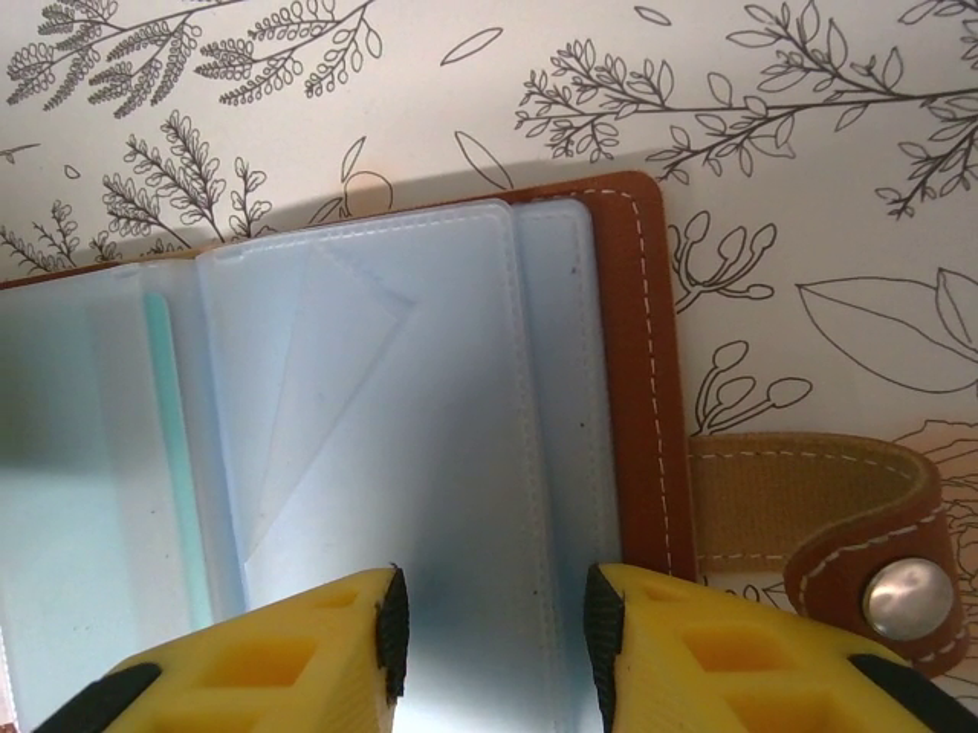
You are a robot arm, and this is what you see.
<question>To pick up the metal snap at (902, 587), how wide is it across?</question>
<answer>1.2 cm</answer>
